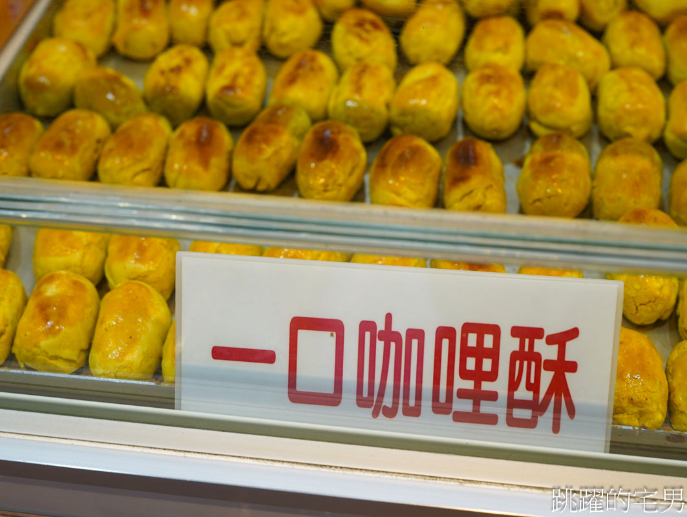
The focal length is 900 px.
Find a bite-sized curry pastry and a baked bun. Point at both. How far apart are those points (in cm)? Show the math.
Bite-sized curry pastry: pixel (647, 287), depth ≈ 46.7 cm
Baked bun: pixel (57, 323), depth ≈ 45.6 cm
Difference across the image ≈ 30.5 cm
Depth difference = 46.7 - 45.6 = 1.1 cm
Straight-line distance = √(difference across the image² + depth difference²) = √(30.5² + 1.1²) = 30.5 cm
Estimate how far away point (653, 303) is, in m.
0.470
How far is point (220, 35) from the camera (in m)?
0.571
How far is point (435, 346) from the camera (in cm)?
35.7
